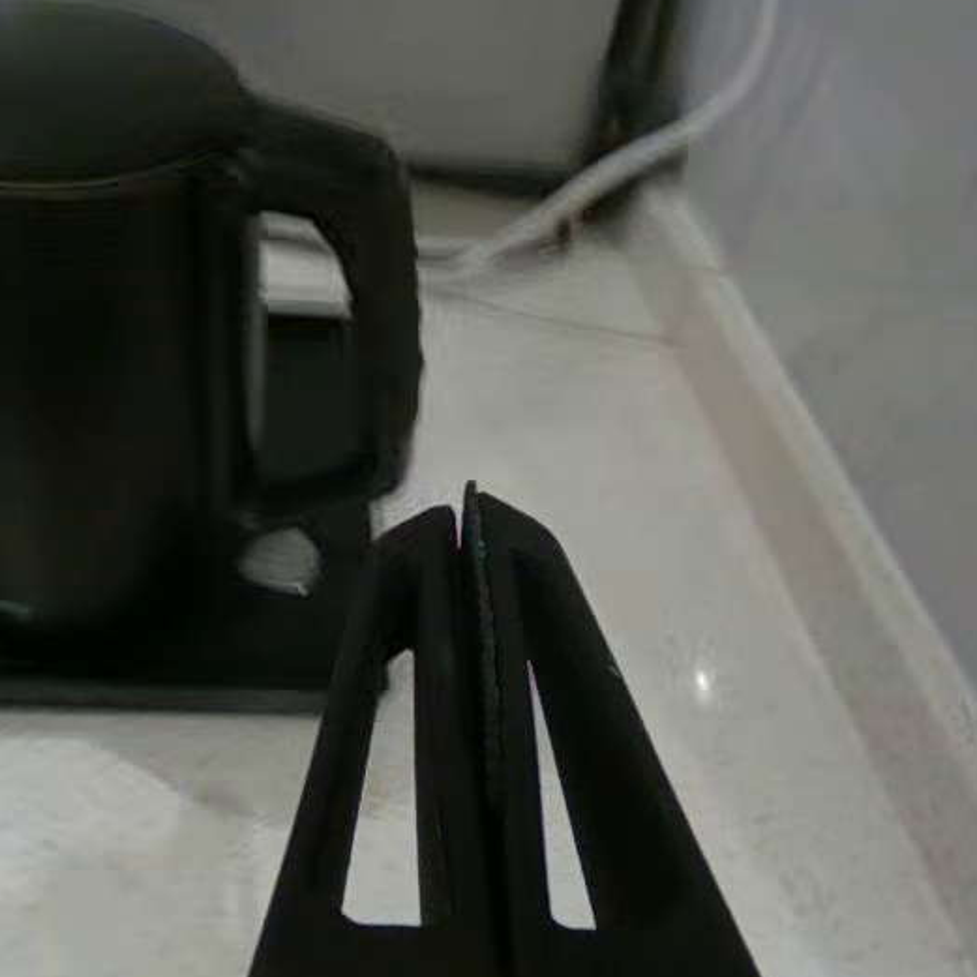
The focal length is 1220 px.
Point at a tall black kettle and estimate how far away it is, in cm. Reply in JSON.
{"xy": [62, 150], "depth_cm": 29.3}
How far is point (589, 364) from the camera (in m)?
0.580
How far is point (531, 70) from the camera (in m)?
0.660
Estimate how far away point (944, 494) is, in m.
0.439
